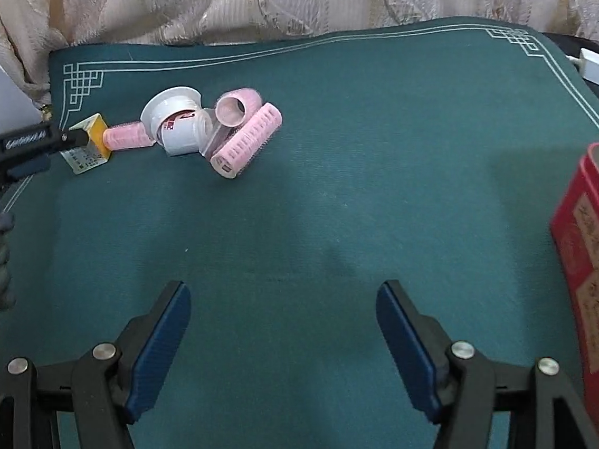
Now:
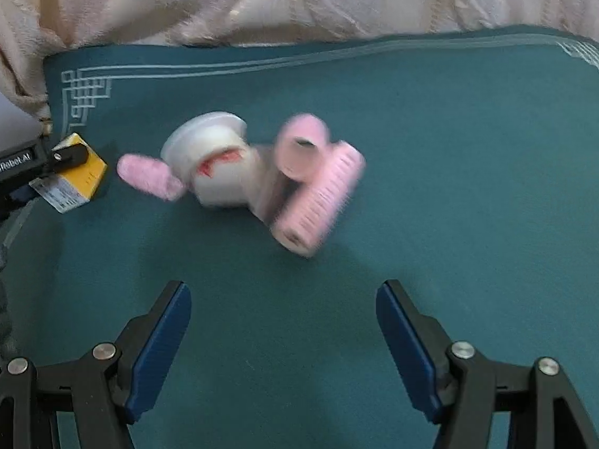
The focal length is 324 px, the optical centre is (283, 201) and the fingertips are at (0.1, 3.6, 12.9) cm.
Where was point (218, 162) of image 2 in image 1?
[179, 119]
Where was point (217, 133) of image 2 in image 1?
[179, 100]
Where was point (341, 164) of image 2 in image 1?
[263, 116]
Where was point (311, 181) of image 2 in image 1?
[240, 127]
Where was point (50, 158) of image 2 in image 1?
[60, 138]
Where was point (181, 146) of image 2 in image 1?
[153, 110]
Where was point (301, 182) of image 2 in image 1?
[233, 128]
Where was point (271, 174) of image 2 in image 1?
[215, 127]
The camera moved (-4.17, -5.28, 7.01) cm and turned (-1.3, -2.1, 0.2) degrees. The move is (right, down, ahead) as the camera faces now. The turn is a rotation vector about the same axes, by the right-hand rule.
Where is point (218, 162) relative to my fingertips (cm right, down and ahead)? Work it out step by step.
Match in image 1: (179, 119)
Lens distortion: too large to triangulate
Depth by eye: about 19.8 cm
Right of the camera = (x - centre x) * depth / focal length = (218 - 283) * 19.8 / 324 = -4.0 cm
Down from the camera = (y - centre y) * depth / focal length = (162 - 201) * 19.8 / 324 = -2.4 cm
Offset = (right, down, depth) - fingertips = (-4.0, -2.4, 19.8) - (0.1, 3.6, 12.9) = (-4.1, -6.0, 6.9) cm
If I closed now, would that point be between the fingertips? no
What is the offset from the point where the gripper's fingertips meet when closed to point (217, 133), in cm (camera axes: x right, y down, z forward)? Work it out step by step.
Match in image 1: (179, 100)
Lens distortion: too large to triangulate
Depth by eye: about 20.5 cm
Right of the camera: about -4.3 cm
Down from the camera: about -4.4 cm
Offset = (right, down, depth) - fingertips = (-4.3, -4.4, 20.5) - (0.1, 3.6, 12.9) = (-4.4, -8.0, 7.6) cm
If I closed now, would that point be between the fingertips? no
